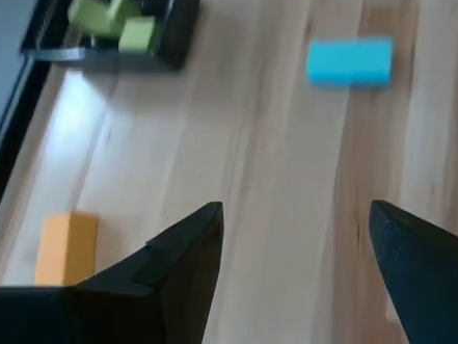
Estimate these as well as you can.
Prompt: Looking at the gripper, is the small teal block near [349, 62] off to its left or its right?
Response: Right.

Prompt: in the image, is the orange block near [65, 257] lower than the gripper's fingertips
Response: Yes.

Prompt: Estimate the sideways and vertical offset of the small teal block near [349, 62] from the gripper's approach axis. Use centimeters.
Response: Right: 4.7 cm / up: 3.8 cm.

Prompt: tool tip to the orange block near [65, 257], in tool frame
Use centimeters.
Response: Left: 16.8 cm / down: 10.2 cm / forward: 11.8 cm.

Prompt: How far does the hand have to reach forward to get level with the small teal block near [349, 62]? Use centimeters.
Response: Approximately 15.8 cm.

